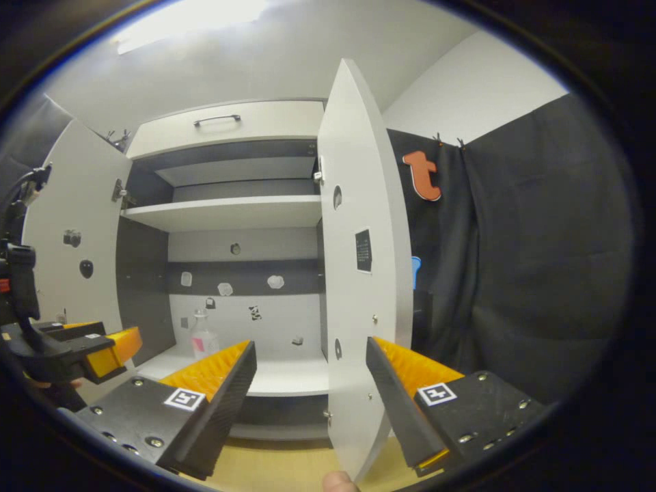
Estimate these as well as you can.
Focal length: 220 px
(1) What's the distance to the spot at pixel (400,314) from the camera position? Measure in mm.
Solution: It's roughly 150 mm from the lens.
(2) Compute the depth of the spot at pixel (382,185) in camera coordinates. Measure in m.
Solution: It's about 0.163 m away.
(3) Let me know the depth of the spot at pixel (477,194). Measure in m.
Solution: The camera is 0.832 m from the spot at pixel (477,194).
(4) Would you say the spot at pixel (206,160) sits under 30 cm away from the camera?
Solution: nope
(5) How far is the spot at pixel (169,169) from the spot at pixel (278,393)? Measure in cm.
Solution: Just about 69.5 cm.
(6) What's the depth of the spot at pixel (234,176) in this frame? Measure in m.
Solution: 0.574 m.
